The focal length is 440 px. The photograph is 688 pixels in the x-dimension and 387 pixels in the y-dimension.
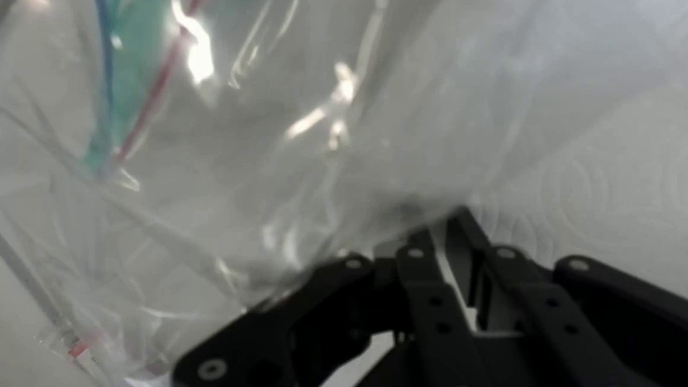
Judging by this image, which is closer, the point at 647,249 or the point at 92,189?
the point at 647,249

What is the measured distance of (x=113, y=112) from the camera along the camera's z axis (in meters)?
0.184

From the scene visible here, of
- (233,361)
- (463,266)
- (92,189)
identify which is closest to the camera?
(233,361)

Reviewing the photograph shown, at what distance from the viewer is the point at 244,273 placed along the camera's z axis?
0.202 metres

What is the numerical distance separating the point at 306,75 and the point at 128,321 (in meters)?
0.163

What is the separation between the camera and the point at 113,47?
0.173m

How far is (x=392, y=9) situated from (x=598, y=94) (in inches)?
2.91

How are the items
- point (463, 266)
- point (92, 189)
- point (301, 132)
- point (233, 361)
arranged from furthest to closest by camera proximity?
point (92, 189)
point (301, 132)
point (463, 266)
point (233, 361)

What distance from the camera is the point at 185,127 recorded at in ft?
0.587

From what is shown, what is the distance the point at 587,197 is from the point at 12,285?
28.6 cm

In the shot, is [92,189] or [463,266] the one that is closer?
[463,266]

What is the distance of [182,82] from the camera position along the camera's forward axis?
172mm

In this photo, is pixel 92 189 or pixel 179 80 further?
pixel 92 189

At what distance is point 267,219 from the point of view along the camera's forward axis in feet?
0.618

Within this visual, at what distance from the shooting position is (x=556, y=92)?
0.145 meters

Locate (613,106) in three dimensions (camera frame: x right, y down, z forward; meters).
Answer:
(0.090, -0.029, 0.143)

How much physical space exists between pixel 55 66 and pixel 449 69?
16.0 centimetres

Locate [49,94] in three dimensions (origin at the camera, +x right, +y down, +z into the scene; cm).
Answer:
(-12.5, -4.2, 18.9)

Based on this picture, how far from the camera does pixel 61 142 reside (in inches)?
7.76

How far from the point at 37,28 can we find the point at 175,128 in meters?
0.068

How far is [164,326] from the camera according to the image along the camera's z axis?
0.739 ft

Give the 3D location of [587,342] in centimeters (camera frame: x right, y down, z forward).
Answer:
(4.7, 2.9, 8.3)

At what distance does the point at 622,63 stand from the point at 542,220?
60mm
